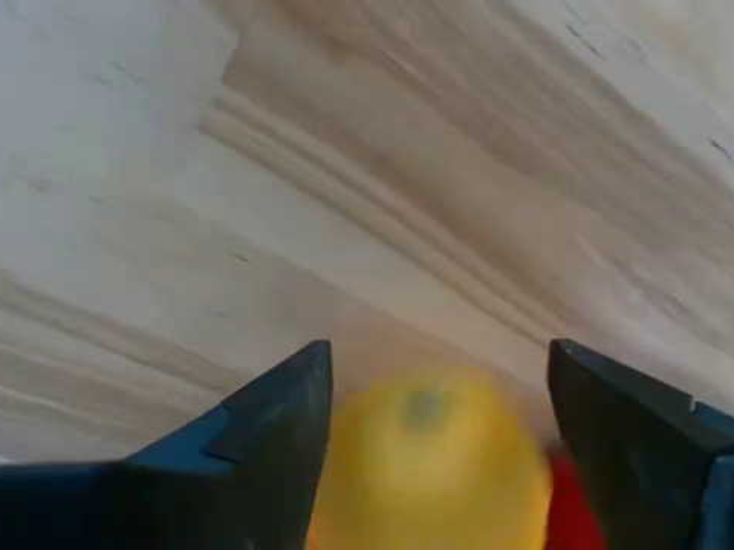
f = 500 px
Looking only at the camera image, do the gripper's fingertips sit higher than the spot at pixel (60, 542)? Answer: Yes.
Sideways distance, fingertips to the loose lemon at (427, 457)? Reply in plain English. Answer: In the left-right direction, the loose lemon at (427, 457) is displaced from the claw by 4mm left.
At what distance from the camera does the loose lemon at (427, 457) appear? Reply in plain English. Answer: From the lens, the loose lemon at (427, 457) is about 141mm away.
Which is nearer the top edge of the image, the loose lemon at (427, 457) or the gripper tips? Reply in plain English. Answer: The gripper tips are nearer the top of the image than the loose lemon at (427, 457).
